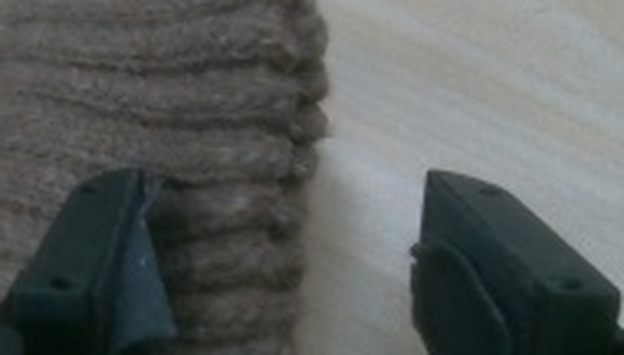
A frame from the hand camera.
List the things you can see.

Ribbed brown knit, pale wood-look surface, two dark gripper fingers

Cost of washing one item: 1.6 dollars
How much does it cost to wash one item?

1.6 dollars

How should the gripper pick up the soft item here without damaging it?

Pinch gently, avoid snagging the yarn

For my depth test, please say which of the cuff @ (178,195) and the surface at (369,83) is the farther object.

The surface at (369,83).

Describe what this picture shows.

Two dark gripper fingers are above the edge of a ribbed brown knitted fabric lying on a pale wood-grain surface.

